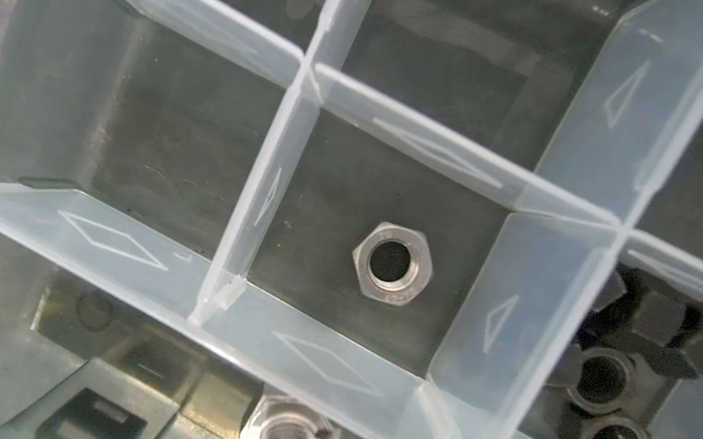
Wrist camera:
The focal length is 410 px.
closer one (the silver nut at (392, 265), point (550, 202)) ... point (550, 202)
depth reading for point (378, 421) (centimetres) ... 9.9
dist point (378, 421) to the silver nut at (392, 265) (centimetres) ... 5.6
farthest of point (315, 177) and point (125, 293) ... point (315, 177)
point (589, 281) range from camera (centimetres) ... 9.4
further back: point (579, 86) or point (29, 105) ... point (579, 86)
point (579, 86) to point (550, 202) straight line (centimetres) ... 6.4
